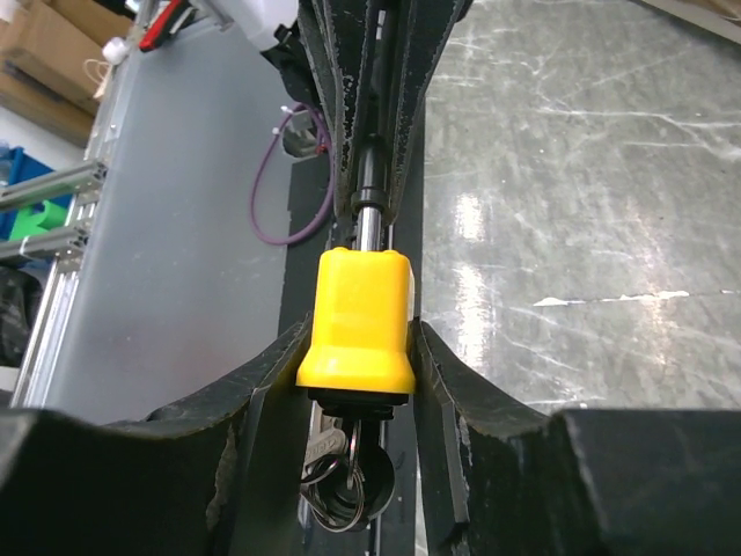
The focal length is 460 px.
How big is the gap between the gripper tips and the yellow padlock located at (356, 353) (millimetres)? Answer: roughly 31 mm
